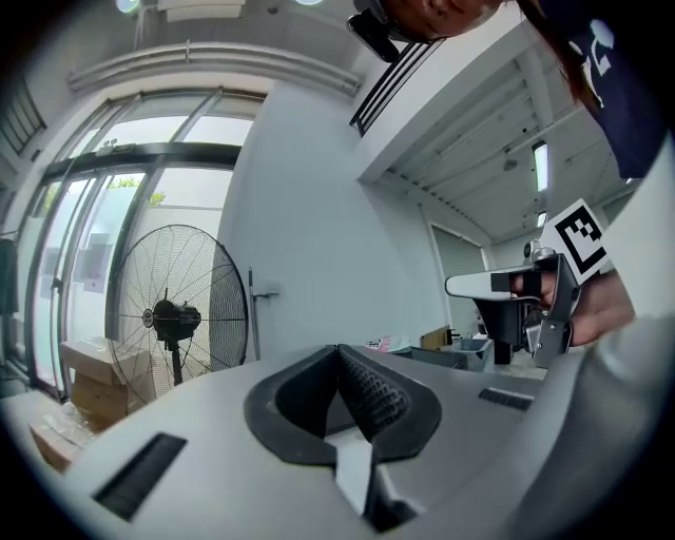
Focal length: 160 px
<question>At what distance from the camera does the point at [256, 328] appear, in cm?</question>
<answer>80.2 cm.</answer>
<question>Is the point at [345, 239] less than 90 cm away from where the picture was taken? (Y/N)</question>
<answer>N.</answer>
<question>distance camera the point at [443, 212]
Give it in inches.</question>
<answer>100.2 in.</answer>
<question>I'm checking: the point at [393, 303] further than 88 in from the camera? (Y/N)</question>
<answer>N.</answer>
